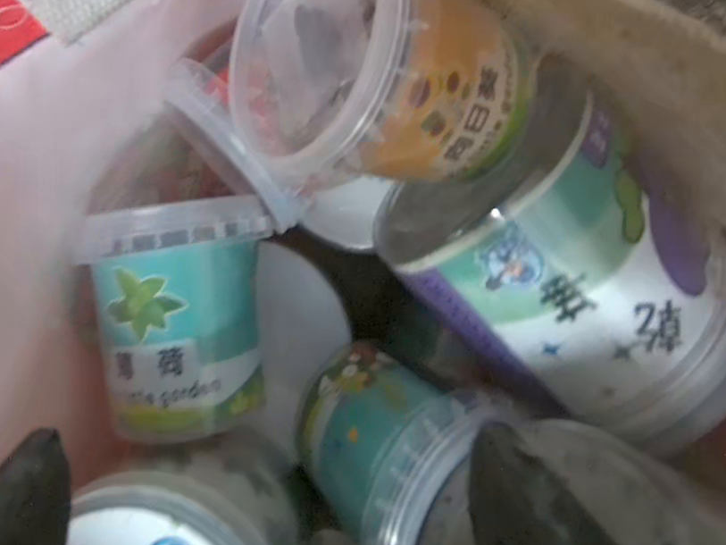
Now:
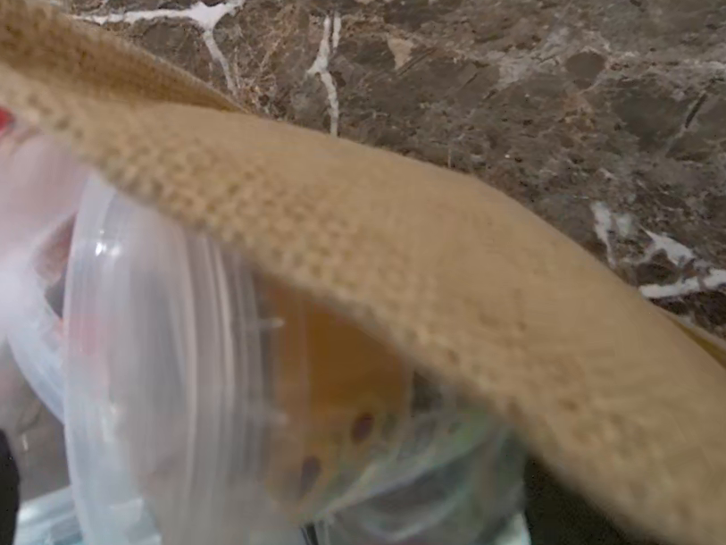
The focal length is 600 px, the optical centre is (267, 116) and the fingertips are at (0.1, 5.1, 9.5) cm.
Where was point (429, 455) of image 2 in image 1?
[478, 144]
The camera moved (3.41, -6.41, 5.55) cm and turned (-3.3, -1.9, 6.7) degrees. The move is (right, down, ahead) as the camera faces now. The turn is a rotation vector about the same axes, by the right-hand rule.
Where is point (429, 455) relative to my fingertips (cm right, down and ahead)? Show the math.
Same point in image 1: (478, 144)
Lens distortion: small
Corrected for the turn = (478, 144) rotated by (3.3, 1.9, -6.7) degrees = (500, 83)
Parallax in y = 83 - 455 = -372 px
Pixels from centre = 83 - 116 = -33 px
Depth = (focal length * move down - pixels from centre * move ahead) / parallax = (600 * (-6.41) - (-33) * 5.55) / (-372) = (-3846 - (-183.15)) / (-372) = -3662.85 / (-372) = 9.8 cm
Right of the camera: about 2.7 cm
Down from the camera: about 5.2 cm
Offset = (right, down, depth) - fingertips = (2.7, 5.2, 9.8) - (0.1, 5.1, 9.5) = (2.6, 0.1, 0.3) cm
Is that point where the fingertips would close? maybe
